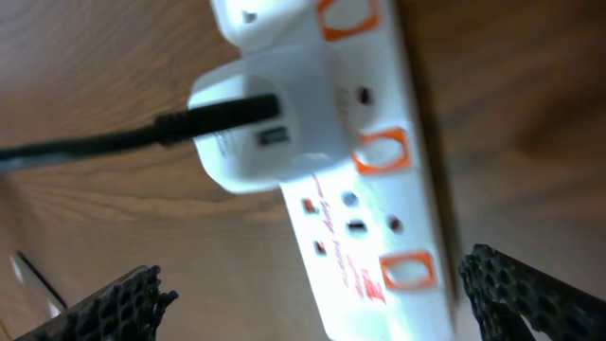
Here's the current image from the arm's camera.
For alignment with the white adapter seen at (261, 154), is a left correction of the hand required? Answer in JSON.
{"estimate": true}
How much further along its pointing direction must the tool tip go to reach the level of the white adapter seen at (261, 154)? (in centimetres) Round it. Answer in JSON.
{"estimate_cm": 3}
